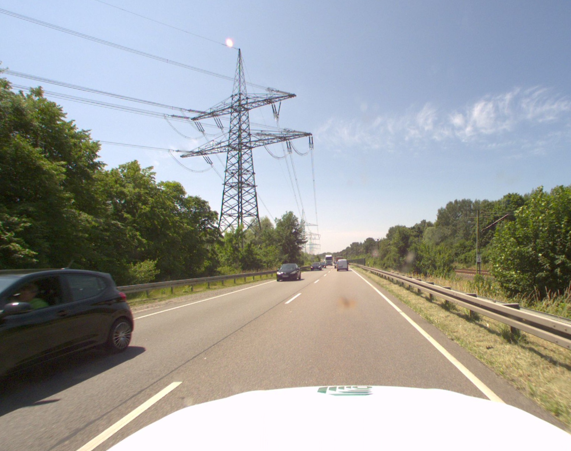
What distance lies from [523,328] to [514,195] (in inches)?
2972

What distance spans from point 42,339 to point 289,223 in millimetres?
55391

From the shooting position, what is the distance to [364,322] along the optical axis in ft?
25.4

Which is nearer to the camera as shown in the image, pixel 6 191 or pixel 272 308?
pixel 272 308

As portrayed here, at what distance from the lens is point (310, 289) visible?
17.5m

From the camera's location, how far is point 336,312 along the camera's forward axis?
9.52 m

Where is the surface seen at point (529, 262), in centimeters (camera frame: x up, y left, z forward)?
(-129, -883, 1084)

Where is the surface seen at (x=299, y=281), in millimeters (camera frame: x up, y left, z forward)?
(-4349, -1221, 26170)

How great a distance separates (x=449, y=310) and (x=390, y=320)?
7.13 ft

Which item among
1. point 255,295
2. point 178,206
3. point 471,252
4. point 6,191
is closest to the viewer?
point 255,295

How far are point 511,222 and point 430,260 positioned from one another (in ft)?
79.2

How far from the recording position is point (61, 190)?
18724 mm

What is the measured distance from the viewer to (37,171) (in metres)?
17.1

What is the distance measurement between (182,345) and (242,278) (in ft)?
86.4

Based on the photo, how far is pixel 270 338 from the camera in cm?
656

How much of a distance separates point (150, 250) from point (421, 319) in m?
23.9

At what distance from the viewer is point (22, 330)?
4.68m

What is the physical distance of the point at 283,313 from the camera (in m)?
9.76

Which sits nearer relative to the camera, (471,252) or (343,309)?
(343,309)

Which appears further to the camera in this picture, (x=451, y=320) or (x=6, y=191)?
(x=6, y=191)

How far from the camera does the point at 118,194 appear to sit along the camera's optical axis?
95.1ft

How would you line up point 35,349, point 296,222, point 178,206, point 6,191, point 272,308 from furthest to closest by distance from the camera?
point 296,222 > point 178,206 > point 6,191 > point 272,308 > point 35,349

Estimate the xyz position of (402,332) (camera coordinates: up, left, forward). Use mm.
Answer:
(-2164, -2413, 6450)
